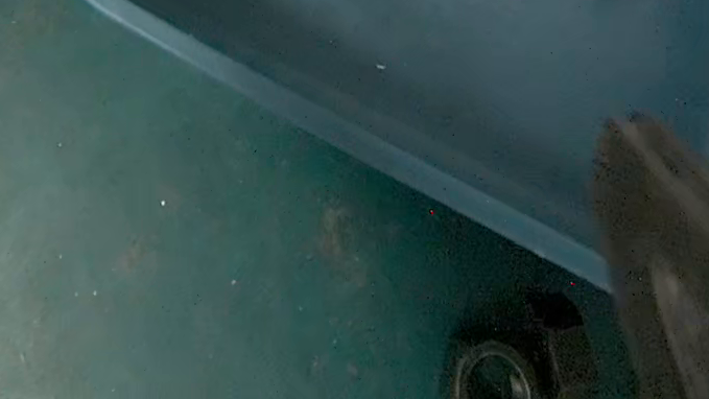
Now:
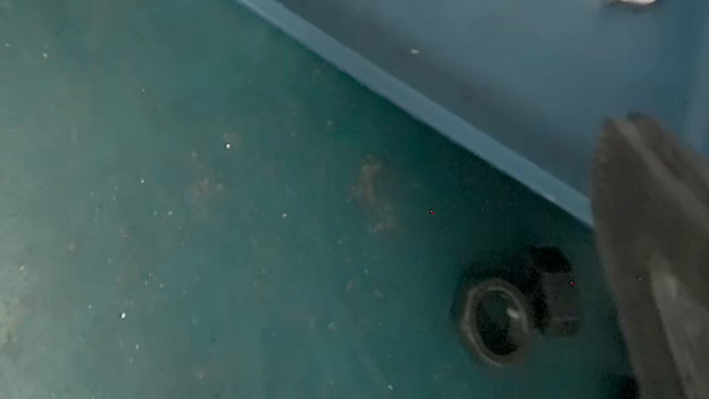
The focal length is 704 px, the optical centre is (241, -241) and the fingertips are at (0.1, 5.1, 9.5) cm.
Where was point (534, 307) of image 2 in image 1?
[538, 371]
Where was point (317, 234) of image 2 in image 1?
[274, 301]
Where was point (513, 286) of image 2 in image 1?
[512, 349]
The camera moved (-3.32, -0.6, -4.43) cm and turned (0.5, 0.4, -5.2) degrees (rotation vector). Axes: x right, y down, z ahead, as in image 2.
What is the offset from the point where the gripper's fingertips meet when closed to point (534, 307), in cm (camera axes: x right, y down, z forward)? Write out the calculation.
Same point in image 1: (538, 371)
Lens distortion: small
Without the rotation = (538, 371) rotated by (-0.5, -0.4, 5.2) degrees = (477, 405)
Shift in y = 405 - 307 = 98 px
Pixels from centre = 405 - (-241) = 646 px
Depth = (focal length × move down - pixels from centre × move ahead) / shift = (704 × (-0.6) - 646 × (-4.43)) / 98 = (-422.4 - (-2861.78)) / 98 = 2439.38 / 98 = 24.9 cm
Right of the camera ≈ 10.3 cm
Down from the camera ≈ 18.1 cm
Offset = (right, down, depth) - fingertips = (10.3, 18.1, 24.9) - (0.1, 5.1, 9.5) = (10.2, 13.0, 15.4) cm
Would the fingertips close on that exact spot? no
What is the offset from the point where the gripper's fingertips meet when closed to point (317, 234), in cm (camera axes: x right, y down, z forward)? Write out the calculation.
Same point in image 1: (274, 301)
Lens distortion: small
Without the rotation = (274, 301) rotated by (-0.5, -0.4, 5.2) degrees = (219, 311)
Shift in x = 219 - 317 = -98 px
Pixels from centre = 219 - 241 = -22 px
Depth = (focal length × move right - pixels from centre × move ahead) / shift = (704 × (-3.32) - (-22) × (-4.43)) / (-98) = (-2337.28 - 97.46) / (-98) = -2434.74 / (-98) = 24.8 cm
Right of the camera ≈ 2.7 cm
Down from the camera ≈ 15.6 cm
Offset = (right, down, depth) - fingertips = (2.7, 15.6, 24.8) - (0.1, 5.1, 9.5) = (2.6, 10.5, 15.3) cm
Would the fingertips close on that exact spot? no
